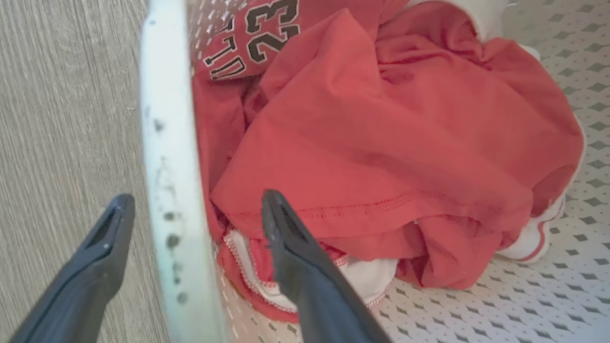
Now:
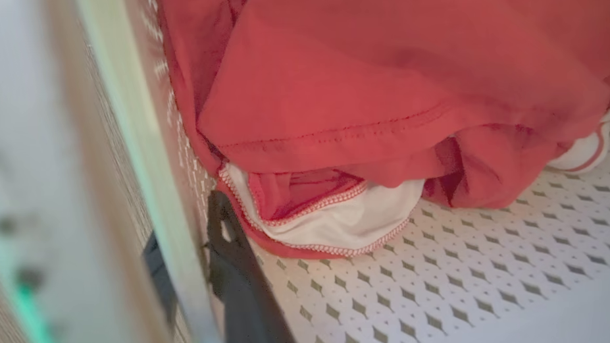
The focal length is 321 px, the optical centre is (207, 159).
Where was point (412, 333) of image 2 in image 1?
out of view
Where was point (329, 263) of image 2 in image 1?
hidden
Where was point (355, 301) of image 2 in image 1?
out of view
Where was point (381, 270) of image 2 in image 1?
hidden
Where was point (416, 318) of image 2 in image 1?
out of view
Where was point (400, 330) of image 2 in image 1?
out of view
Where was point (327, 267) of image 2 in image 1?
hidden
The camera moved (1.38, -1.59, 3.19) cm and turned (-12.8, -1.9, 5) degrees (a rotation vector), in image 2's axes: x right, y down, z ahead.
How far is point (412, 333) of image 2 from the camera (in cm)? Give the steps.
Match in image 1: out of view, so can't triangulate
Depth by eye ≈ 13.2 cm
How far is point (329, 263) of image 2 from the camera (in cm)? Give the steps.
Match in image 1: hidden, so can't triangulate
Depth by eye ≈ 16.4 cm
